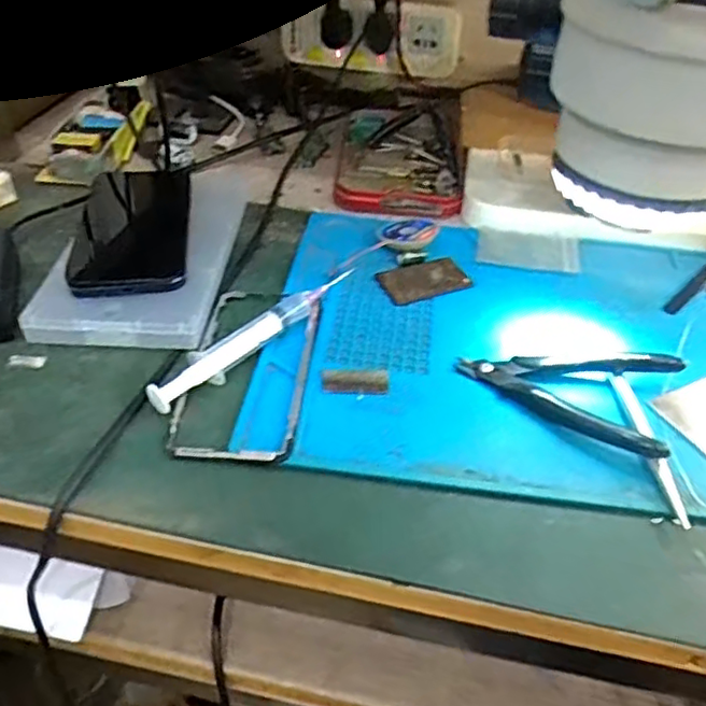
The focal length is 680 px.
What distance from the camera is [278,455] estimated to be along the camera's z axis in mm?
348

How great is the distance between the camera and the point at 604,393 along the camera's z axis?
391mm

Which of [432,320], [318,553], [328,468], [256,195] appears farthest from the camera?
[256,195]

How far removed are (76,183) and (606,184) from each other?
1.361 ft

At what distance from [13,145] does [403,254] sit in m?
0.36

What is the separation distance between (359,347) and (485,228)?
0.564ft

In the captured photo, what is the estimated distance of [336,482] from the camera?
34.4 cm

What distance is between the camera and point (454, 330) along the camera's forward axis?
17.00 inches

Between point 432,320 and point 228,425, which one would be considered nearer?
point 228,425

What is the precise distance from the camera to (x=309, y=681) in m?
0.41

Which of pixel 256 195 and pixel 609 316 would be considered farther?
pixel 256 195

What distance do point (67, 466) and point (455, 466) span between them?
0.645ft

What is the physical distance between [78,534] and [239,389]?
0.11m

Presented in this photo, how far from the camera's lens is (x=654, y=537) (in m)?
0.33

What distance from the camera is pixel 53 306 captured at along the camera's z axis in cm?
40.8

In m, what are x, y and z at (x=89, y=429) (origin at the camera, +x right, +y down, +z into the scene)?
(-0.140, 0.041, 0.361)

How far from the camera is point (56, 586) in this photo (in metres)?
0.40

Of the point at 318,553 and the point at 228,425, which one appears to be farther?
the point at 228,425

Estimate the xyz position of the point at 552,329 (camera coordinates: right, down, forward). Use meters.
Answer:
(0.130, -0.015, 0.444)

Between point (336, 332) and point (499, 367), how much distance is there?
103mm

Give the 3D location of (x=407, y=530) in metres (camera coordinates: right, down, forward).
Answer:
(0.026, 0.085, 0.326)

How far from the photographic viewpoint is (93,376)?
39.5cm

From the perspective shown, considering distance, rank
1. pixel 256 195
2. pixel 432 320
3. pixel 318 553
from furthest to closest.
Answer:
pixel 256 195, pixel 432 320, pixel 318 553
